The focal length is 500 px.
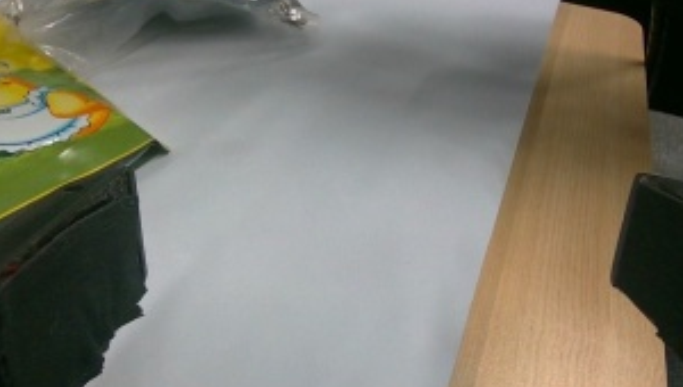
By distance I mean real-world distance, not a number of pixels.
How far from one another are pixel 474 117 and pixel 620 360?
0.449 feet

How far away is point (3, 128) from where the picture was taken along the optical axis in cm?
20.3

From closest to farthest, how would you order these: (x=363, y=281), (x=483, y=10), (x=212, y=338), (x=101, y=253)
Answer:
(x=101, y=253) < (x=212, y=338) < (x=363, y=281) < (x=483, y=10)

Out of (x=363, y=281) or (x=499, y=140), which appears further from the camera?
(x=499, y=140)

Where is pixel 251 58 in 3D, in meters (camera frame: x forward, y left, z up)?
(0.303, 0.056, 0.084)

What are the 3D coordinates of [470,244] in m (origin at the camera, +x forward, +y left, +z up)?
(0.204, -0.053, -0.021)

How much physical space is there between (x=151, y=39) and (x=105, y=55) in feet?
0.123

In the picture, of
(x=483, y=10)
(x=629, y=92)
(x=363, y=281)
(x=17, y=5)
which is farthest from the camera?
(x=483, y=10)

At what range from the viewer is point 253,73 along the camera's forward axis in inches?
11.41

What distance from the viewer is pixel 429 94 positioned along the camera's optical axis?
0.285 m

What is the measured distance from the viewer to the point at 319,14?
35.4cm

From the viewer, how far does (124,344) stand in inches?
6.35

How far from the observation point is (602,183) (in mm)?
270

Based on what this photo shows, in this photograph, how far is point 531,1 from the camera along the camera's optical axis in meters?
0.399

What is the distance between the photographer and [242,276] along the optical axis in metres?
0.184

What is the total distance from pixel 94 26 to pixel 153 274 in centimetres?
16.6

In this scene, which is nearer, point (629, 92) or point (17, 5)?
point (17, 5)

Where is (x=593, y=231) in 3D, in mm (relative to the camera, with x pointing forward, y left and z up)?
(242, -122, -18)

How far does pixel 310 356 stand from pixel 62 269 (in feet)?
0.361

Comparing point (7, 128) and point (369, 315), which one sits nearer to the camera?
point (369, 315)

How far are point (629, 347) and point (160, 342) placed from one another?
0.575ft

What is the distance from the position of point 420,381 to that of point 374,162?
0.108 meters

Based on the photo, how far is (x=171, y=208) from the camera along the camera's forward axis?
206mm
